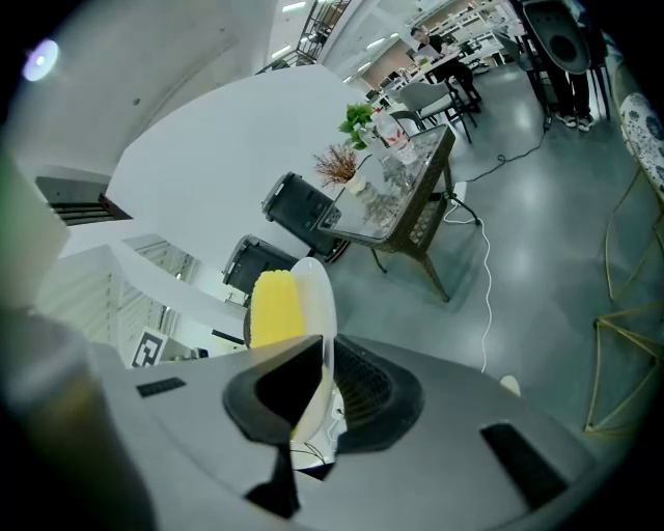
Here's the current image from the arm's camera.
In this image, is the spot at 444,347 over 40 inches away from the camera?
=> No.
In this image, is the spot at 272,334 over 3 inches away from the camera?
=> Yes.
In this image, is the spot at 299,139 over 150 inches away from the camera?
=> No.
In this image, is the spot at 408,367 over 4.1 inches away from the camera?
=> No.
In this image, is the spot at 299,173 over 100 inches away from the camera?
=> No.
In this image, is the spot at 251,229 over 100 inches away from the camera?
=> No.
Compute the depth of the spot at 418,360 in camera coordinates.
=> Roughly 2.7 inches.
